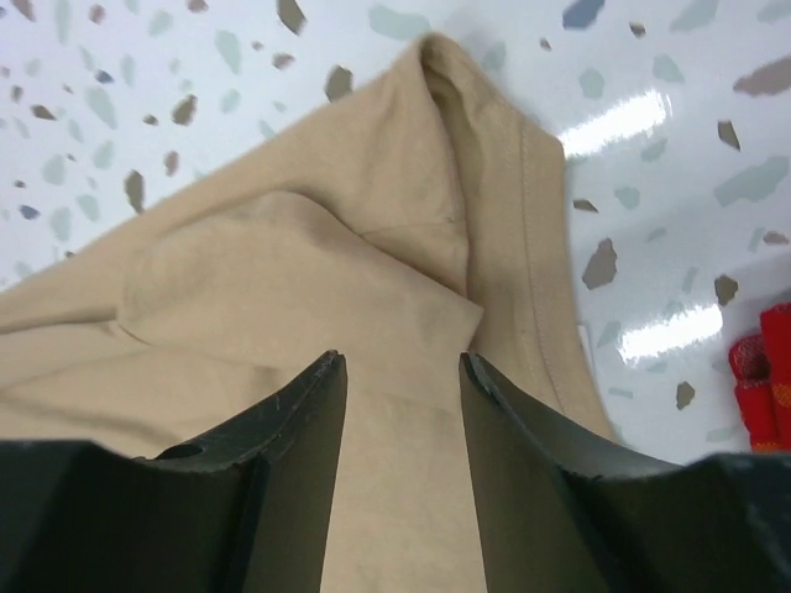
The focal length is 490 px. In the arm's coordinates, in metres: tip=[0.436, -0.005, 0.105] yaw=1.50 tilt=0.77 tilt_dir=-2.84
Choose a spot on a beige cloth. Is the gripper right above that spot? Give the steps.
Beige cloth: pixel (404, 206)
Going straight down, the gripper lands at: (459, 316)
Offset right in the picture ≈ -0.029 m
Offset up in the picture ≈ 0.049 m
Picture right, in the arm's axes = (cos(yaw), sin(yaw)) = (cos(1.50), sin(1.50)) = (0.071, 0.997)
Picture up, in the arm's axes = (-sin(yaw), cos(yaw)) = (-0.997, 0.071)
Move = offset right × picture right + offset up × picture up = -0.029 × (0.071, 0.997) + 0.049 × (-0.997, 0.071) = (-0.051, -0.025) m
Target = tip + move = (0.436, -0.005) + (-0.051, -0.025) = (0.385, -0.030) m
Distance to move = √((-0.051)² + (-0.025)²) = 0.057 m
Lined up (within 0.02 m)? 0.057 ≥ 0.02, so no
